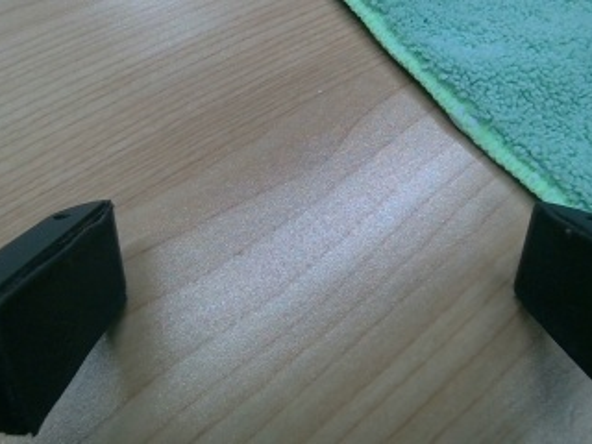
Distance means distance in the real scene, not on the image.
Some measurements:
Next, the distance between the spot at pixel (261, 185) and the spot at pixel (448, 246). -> 5.0 cm
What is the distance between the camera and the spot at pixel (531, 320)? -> 9.4 cm
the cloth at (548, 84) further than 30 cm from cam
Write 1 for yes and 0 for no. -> 0
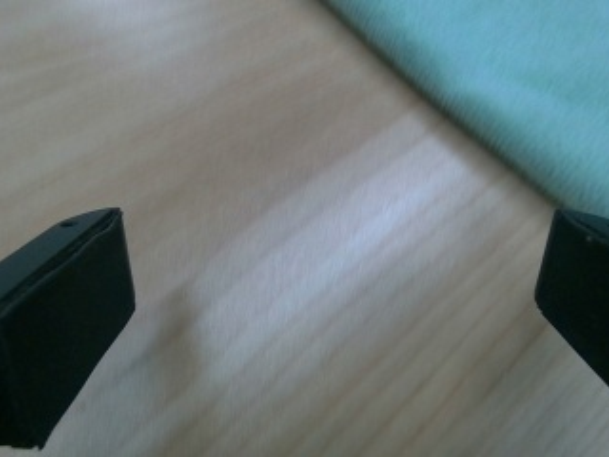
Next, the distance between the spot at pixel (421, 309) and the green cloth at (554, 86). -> 10.0 cm
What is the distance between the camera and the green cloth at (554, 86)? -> 14.7 cm
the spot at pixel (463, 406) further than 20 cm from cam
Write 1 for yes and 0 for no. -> 0
